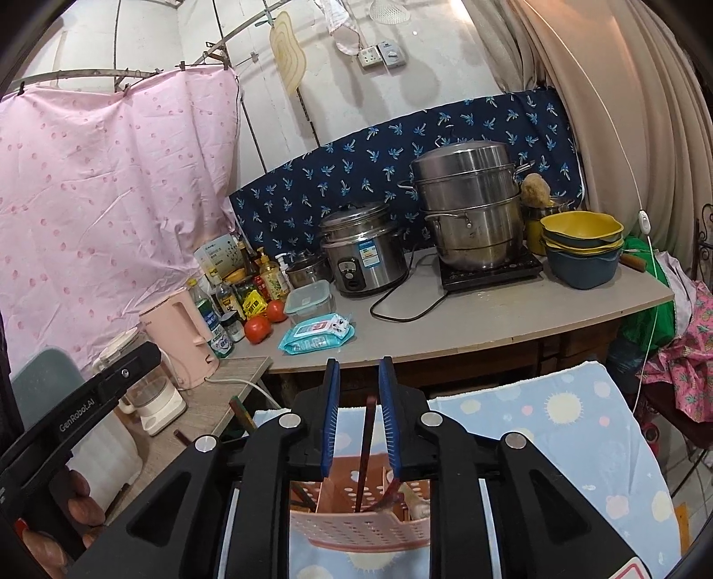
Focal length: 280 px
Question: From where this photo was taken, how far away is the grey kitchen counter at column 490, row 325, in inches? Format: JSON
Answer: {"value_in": 20.9}

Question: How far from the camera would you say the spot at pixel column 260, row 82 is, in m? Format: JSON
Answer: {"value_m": 0.915}

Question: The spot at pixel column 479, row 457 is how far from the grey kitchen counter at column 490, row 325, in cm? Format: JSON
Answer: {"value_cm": 52.6}

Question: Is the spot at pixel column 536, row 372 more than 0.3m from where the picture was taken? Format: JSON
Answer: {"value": true}

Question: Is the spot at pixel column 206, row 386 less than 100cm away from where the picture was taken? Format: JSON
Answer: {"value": true}

